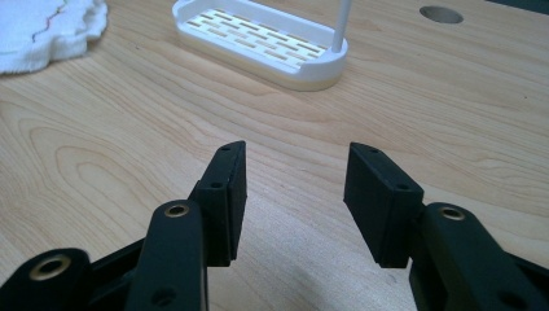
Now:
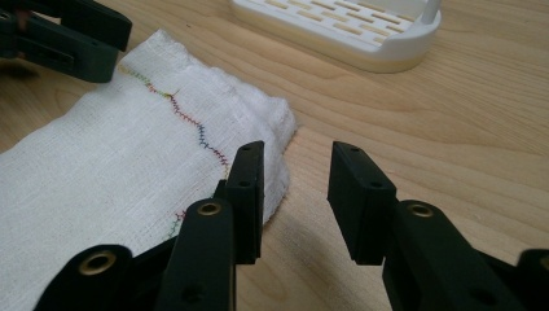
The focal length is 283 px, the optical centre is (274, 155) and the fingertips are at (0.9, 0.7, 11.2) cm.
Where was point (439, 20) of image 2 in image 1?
[345, 49]
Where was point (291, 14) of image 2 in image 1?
[229, 41]
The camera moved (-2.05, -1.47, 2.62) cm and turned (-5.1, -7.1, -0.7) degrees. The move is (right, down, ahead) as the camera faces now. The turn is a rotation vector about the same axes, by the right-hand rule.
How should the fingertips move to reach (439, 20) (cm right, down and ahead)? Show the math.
Same point in image 1: (345, 49)
Lens distortion: small
Without the rotation = (345, 49) rotated by (5.1, 7.1, 0.7) degrees = (389, 15)
Parallax in x = 389 - 439 = -50 px
Pixels from centre = 389 - 274 = 115 px
Depth = (focal length * move right - pixels from centre * move ahead) / parallax = (283 * (-2.05) - 115 * 2.62) / (-50) = (-580.15 - 301.3) / (-50) = -881.45 / (-50) = 17.6 cm
Right of the camera ≈ 10.4 cm
Down from the camera ≈ -8.5 cm
From the fingertips = (right, down, depth) - fingertips = (10.4, -8.5, 17.6) - (0.9, 0.7, 11.2) = (9.5, -9.2, 6.4) cm
Would closing now pinch that exact spot? no
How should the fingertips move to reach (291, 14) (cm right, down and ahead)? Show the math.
Same point in image 1: (229, 41)
Lens distortion: small
Without the rotation = (229, 41) rotated by (5.1, 7.1, 0.7) degrees = (265, 12)
Parallax in x = 265 - 291 = -26 px
Pixels from centre = 265 - 274 = -9 px
Depth = (focal length * move right - pixels from centre * move ahead) / parallax = (283 * (-2.05) - (-9) * 2.62) / (-26) = (-580.15 - (-23.58)) / (-26) = -556.57 / (-26) = 21.4 cm
Right of the camera = (x - centre x) * depth / focal length = (291 - 274) * 21.4 / 283 = 1.3 cm
Down from the camera = (y - centre y) * depth / focal length = (14 - 155) * 21.4 / 283 = -10.7 cm
From the fingertips = (right, down, depth) - fingertips = (1.3, -10.7, 21.4) - (0.9, 0.7, 11.2) = (0.4, -11.4, 10.2) cm
Would closing now pinch that exact spot? no
